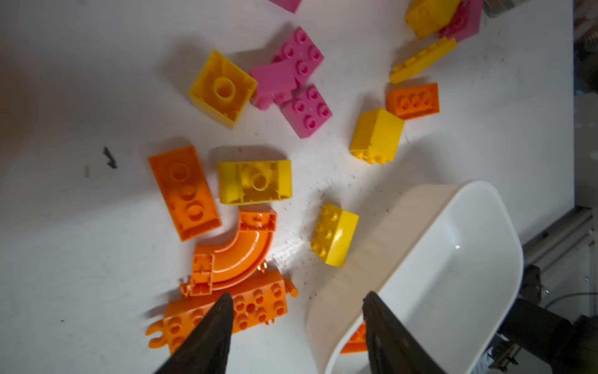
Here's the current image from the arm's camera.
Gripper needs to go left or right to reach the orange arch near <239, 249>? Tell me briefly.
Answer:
Pretty sure it's left.
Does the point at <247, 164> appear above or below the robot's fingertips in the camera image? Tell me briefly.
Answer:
In the camera image, the point at <247, 164> is above the robot's fingertips.
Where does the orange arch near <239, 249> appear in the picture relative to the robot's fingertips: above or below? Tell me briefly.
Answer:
In the picture, the orange arch near <239, 249> is above the robot's fingertips.
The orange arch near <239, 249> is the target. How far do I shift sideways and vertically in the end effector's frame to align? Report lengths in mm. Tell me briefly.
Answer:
The gripper should go 48 mm left and 41 mm down.
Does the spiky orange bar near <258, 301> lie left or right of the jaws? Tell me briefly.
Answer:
Going by the photo, left.
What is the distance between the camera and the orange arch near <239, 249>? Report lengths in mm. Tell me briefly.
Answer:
Its depth is about 180 mm.
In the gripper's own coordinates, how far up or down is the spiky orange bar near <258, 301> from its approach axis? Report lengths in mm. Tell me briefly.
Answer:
Move 78 mm down.
